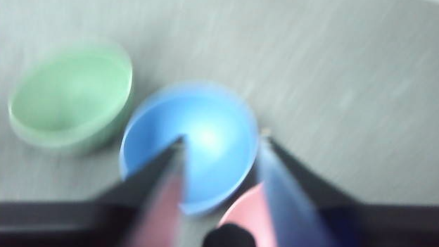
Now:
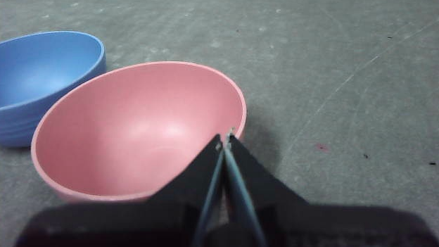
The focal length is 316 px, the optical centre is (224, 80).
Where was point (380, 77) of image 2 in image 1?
out of view
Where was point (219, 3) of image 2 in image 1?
[353, 24]
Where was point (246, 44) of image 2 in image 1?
[376, 109]
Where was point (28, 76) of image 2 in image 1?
[178, 120]
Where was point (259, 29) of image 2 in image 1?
[394, 85]
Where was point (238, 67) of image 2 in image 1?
[365, 146]
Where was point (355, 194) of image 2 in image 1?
out of view
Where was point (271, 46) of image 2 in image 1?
[404, 121]
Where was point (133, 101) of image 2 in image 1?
hidden
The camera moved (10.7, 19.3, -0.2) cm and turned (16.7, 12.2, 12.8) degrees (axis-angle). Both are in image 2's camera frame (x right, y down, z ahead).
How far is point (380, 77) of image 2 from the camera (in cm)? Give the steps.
Same point in image 1: out of view, so can't triangulate
Depth ≈ 38.4 cm
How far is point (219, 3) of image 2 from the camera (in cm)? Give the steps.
Same point in image 1: (353, 24)
Lens distortion: small
Without the rotation = (353, 24) rotated by (-16.7, -12.2, -12.8) degrees = (274, 99)
Disparity in y = 99 − 3 = 96 px
Pixels from centre = 99 − 80 = 19 px
Depth = (focal length × move down − pixels from centre × move ahead) ÷ disparity = (316 × 19.3 − 19 × (-0.2)) ÷ 96 = (6098.8 − (-3.8)) ÷ 96 = 6102.6 ÷ 96 = 63.6 cm
